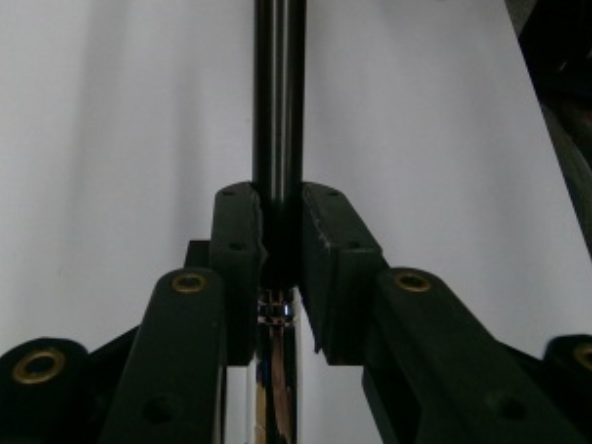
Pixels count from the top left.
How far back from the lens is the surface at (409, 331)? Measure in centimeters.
6.4 cm
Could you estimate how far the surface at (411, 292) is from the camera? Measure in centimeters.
7.3 cm
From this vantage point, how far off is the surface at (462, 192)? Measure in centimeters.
19.5 cm
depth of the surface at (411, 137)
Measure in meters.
0.202 m
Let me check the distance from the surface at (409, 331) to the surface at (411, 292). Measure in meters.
0.010 m
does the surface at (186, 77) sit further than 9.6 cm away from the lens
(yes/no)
Yes
